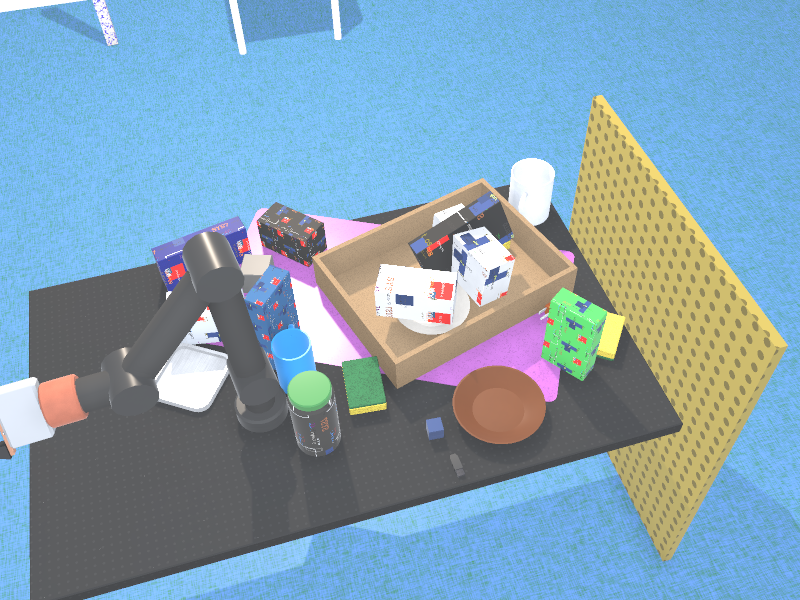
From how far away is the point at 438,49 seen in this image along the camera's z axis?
326.1 cm

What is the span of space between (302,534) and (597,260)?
94.0 centimetres

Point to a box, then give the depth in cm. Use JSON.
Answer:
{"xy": [479, 261], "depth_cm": 148.3}

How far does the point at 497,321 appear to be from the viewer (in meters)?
1.519

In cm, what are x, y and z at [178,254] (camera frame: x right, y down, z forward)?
(-42.1, -8.6, 158.5)

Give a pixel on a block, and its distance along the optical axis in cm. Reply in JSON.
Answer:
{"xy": [434, 428], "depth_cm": 139.8}

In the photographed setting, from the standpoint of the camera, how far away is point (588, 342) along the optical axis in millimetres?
1398

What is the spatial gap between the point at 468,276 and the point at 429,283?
97 millimetres

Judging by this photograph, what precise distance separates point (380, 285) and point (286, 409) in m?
0.270

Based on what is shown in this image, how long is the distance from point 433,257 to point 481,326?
0.157 meters

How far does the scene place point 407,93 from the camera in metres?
3.085

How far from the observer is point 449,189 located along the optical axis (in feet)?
9.007

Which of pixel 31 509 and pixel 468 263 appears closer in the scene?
pixel 31 509

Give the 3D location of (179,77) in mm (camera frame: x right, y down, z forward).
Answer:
(-842, -850, 3188)

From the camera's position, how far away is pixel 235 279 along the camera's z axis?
1146mm

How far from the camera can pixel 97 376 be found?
1195mm

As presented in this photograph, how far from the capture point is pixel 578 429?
1.418 m

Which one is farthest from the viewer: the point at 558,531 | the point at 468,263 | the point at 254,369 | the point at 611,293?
the point at 558,531

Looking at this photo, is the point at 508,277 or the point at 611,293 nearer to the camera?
the point at 508,277
